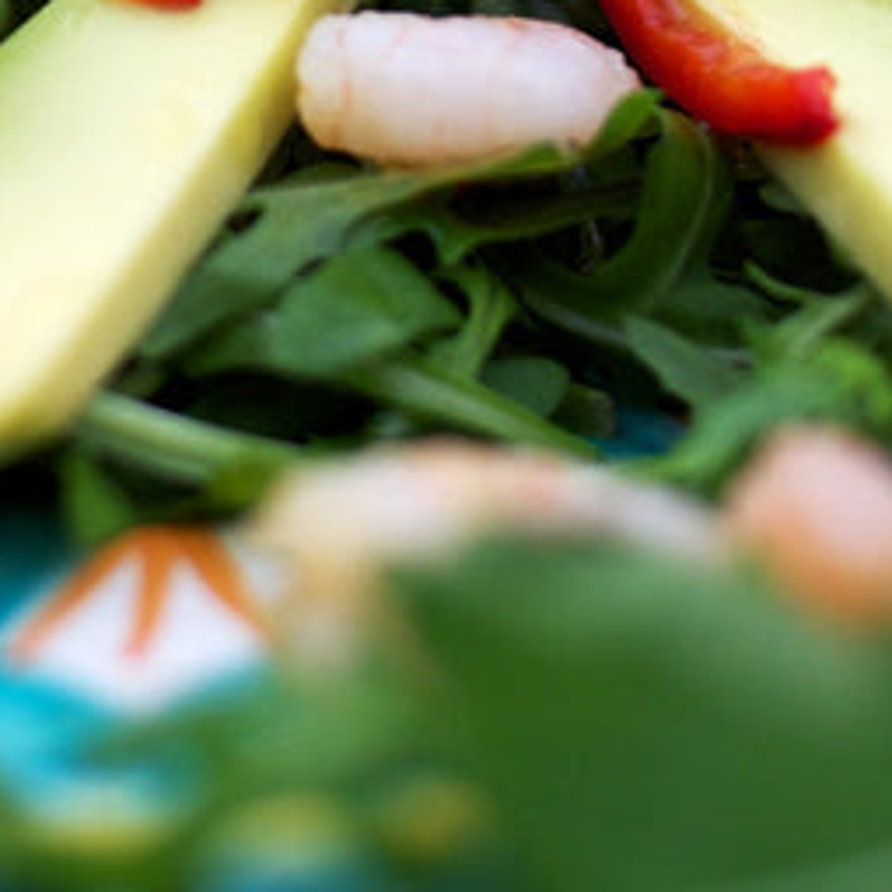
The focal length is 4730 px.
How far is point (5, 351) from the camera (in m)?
0.291
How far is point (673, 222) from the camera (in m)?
0.323
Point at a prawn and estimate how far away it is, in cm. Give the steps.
Position in the image: (442, 519)
Edge pixels: (257, 550), (701, 501)
Apparent span = √((701 − 257)² + (550 − 501)²) = 447 px
True span ≈ 2.6 cm
Depth = focal length × true span / apparent span = 4730 × 2.6 / 447 = 27.5 cm
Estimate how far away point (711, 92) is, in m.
0.323
